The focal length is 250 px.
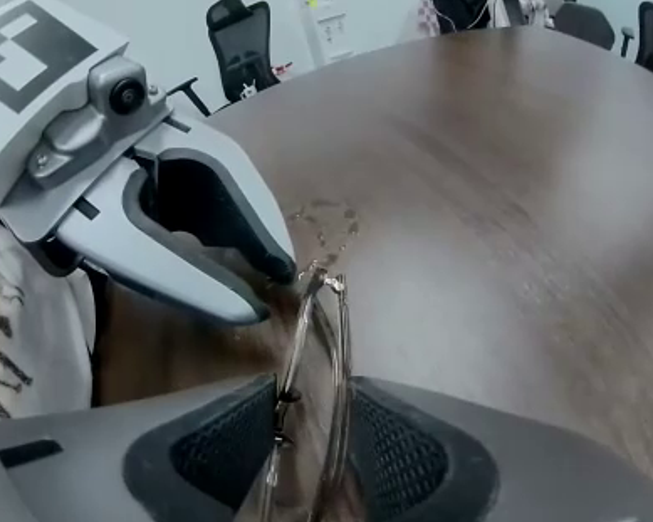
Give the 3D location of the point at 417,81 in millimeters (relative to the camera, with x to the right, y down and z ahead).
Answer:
(138, -267, 321)

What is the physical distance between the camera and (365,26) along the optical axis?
1556 millimetres

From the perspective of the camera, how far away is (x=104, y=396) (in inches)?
5.90

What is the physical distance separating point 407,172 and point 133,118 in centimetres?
20.3

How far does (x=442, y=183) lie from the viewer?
0.647 ft

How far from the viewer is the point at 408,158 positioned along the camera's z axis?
0.223 metres

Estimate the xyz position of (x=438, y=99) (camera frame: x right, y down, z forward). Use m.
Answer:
(0.146, -0.205, 0.277)

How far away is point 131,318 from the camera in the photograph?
0.607 feet

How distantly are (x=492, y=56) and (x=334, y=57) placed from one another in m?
1.816

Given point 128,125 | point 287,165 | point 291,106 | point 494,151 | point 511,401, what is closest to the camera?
point 128,125

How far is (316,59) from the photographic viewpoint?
1.640m

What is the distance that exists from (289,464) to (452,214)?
0.199 meters

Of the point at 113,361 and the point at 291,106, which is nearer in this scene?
the point at 113,361

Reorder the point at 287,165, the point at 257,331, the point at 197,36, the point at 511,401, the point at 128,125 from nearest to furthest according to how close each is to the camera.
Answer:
the point at 128,125 → the point at 511,401 → the point at 257,331 → the point at 287,165 → the point at 197,36

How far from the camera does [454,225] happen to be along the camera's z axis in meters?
0.173

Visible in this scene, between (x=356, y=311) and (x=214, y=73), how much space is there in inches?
81.98

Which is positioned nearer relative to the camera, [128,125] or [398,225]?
[128,125]

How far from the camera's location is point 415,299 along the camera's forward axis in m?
0.151

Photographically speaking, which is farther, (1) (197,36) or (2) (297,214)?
(1) (197,36)

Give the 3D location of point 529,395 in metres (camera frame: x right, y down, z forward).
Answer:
(0.108, 0.071, 0.105)

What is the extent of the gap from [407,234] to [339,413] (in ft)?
0.415

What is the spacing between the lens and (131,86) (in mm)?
77

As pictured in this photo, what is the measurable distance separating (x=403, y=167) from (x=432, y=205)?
0.176ft
